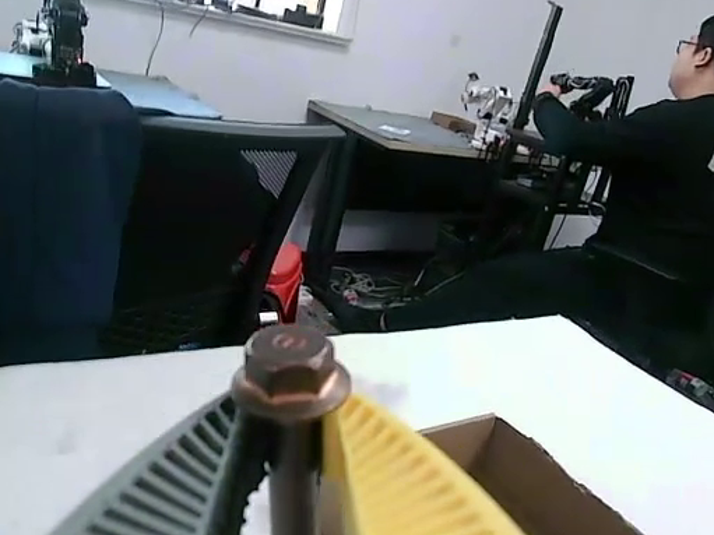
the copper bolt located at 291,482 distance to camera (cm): 11.5
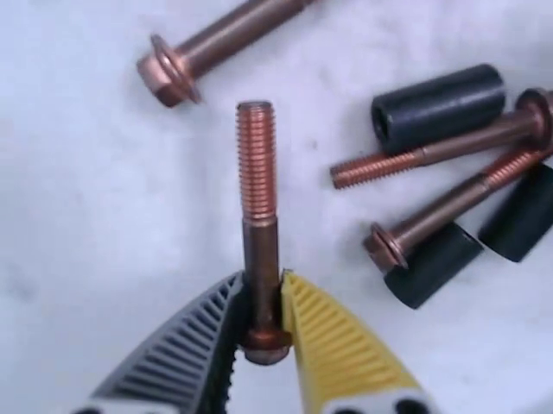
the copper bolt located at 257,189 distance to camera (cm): 9.6
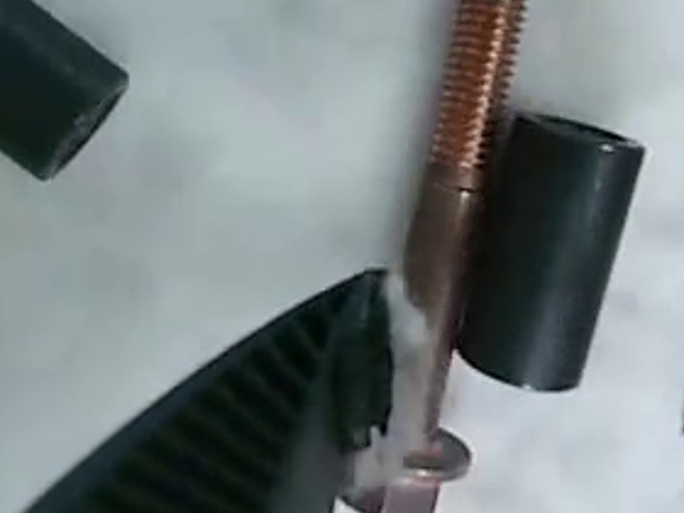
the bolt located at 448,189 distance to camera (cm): 14.2
